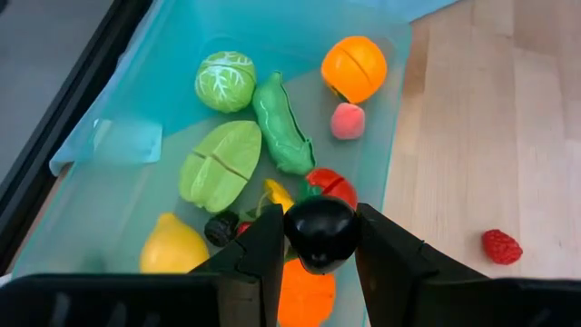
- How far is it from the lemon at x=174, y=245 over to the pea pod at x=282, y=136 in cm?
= 10.6
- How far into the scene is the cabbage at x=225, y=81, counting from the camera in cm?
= 22.3
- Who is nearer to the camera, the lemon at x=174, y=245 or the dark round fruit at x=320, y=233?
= dark round fruit
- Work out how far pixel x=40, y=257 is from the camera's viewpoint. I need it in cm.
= 16.0
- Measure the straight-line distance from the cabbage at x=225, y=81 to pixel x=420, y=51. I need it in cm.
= 20.8
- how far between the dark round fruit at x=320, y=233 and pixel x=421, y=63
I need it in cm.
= 27.4
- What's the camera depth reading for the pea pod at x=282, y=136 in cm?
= 22.3
